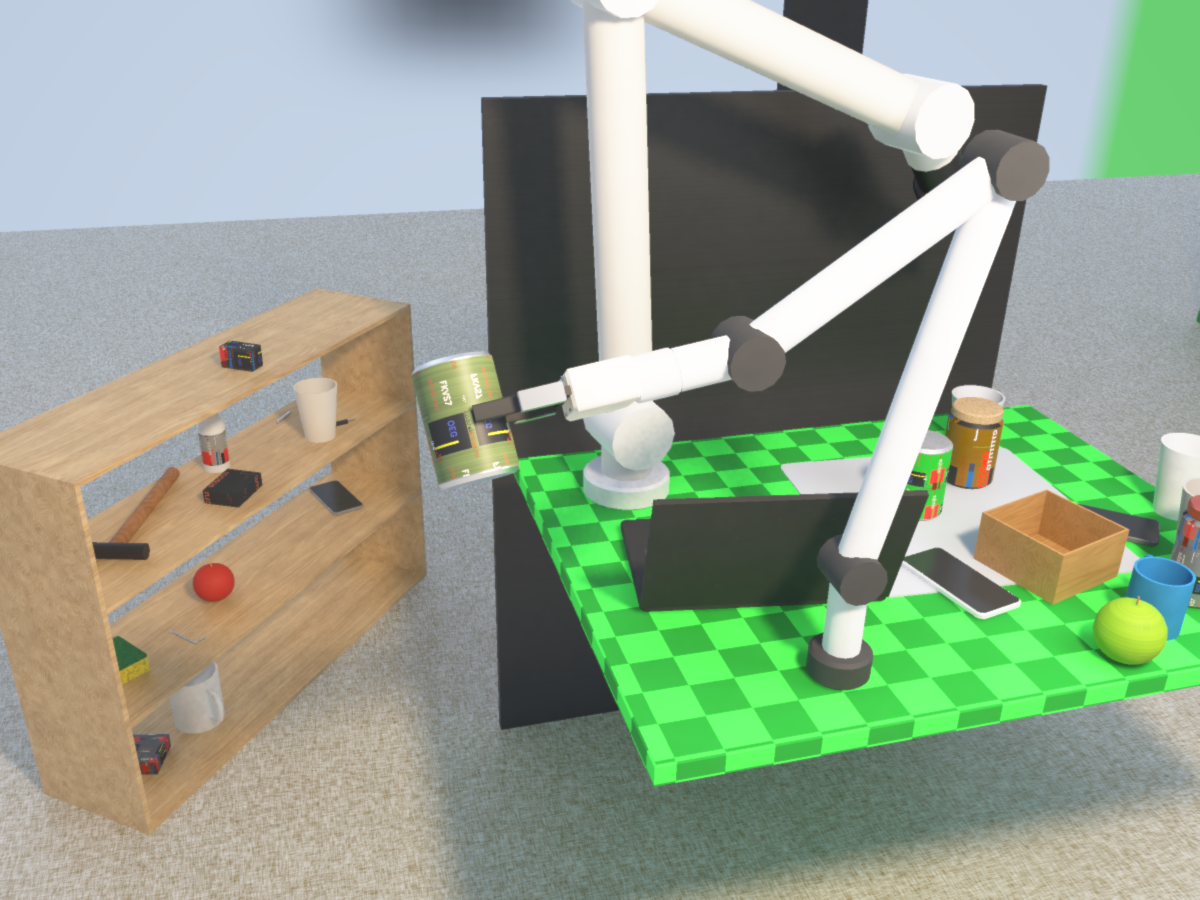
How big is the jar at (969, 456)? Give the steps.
Real size ≈ 13.2 cm
Edge pixels: (964, 488), (979, 398)
Size in pixels = √((979 - 964)² + (488 - 398)²) = 91 px
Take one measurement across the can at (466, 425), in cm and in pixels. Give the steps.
Real size ≈ 11.2 cm
Edge pixels: (449, 356), (480, 481)
Size in pixels = √((480 - 449)² + (481 - 356)²) = 129 px
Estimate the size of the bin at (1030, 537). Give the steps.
Real size ≈ 18.0 cm
Edge pixels: (982, 514), (1113, 577)
Size in pixels = √((1113 - 982)² + (577 - 514)²) = 145 px
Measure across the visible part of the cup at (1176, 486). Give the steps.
Real size ≈ 12.4 cm
Edge pixels: (1172, 519), (1183, 433)
Size in pixels = √((1183 - 1172)² + (519 - 433)²) = 87 px
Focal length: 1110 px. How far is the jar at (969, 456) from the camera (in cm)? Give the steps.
Depth = focal length · real size / size in pixels = 1110 · 13.2 / 91 = 161.0 cm
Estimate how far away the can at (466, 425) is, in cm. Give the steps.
Depth = focal length · real size / size in pixels = 1110 · 11.2 / 129 = 96.4 cm
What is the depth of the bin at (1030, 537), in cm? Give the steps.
Depth = focal length · real size / size in pixels = 1110 · 18.0 / 145 = 137.8 cm
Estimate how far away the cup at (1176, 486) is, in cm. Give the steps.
Depth = focal length · real size / size in pixels = 1110 · 12.4 / 87 = 158.2 cm
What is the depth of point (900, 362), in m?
1.970
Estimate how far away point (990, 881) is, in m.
1.776
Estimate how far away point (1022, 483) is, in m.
1.655
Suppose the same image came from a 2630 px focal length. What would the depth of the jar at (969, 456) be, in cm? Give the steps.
Depth = focal length · real size / size in pixels = 2630 · 13.2 / 91 = 381.5 cm
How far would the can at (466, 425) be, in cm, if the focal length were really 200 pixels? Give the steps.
Depth = focal length · real size / size in pixels = 200 · 11.2 / 129 = 17.4 cm
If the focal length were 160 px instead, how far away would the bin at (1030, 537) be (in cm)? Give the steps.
Depth = focal length · real size / size in pixels = 160 · 18.0 / 145 = 19.9 cm
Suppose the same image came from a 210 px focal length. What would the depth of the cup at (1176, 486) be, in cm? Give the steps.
Depth = focal length · real size / size in pixels = 210 · 12.4 / 87 = 29.9 cm
